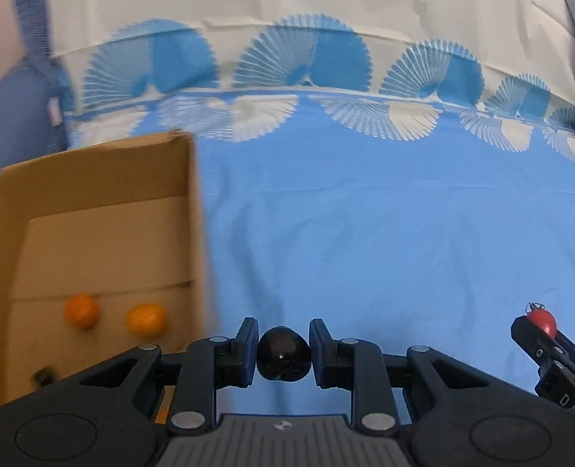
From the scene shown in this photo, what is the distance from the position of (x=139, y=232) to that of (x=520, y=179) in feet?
2.192

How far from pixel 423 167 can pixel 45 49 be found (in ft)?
2.377

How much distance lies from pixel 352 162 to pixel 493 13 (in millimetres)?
509

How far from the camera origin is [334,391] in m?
0.300

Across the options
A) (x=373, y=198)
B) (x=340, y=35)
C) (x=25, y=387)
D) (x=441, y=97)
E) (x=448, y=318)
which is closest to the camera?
(x=25, y=387)

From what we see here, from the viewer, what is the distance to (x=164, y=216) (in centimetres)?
38.2

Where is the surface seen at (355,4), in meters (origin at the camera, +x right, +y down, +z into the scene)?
(0.123, -0.419, 0.472)

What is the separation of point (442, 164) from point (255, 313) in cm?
40.6

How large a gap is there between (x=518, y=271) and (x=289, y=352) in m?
0.446

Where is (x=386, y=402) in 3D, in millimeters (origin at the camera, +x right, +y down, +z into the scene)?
(23, 39, 65)

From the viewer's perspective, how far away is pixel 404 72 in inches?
22.68

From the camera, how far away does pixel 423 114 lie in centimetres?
58.9

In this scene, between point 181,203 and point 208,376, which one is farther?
point 181,203

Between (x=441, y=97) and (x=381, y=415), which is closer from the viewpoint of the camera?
(x=381, y=415)

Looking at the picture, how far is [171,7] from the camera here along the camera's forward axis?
16.78 inches

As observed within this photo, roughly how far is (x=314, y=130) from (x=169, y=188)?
265 millimetres

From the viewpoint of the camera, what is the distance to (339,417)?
2.36 inches

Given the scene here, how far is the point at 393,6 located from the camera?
478 mm

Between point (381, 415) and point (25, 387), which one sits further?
point (25, 387)

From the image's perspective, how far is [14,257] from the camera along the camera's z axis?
0.313 meters

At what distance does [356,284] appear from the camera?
0.377 meters

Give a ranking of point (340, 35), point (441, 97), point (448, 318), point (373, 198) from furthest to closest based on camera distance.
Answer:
point (441, 97), point (340, 35), point (373, 198), point (448, 318)

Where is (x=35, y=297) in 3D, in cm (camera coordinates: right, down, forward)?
(-30.6, 7.4, 29.9)
